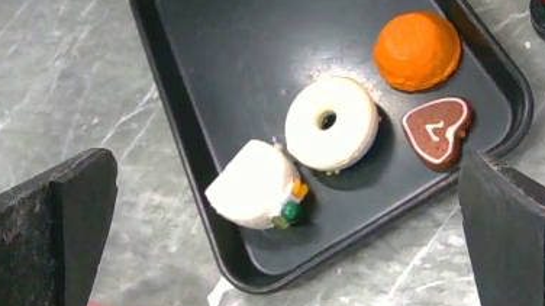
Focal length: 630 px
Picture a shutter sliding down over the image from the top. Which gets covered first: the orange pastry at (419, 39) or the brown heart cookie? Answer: the orange pastry
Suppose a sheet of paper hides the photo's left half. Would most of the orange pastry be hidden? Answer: no
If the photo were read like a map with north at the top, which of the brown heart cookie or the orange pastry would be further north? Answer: the orange pastry
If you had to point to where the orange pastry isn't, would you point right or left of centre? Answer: left
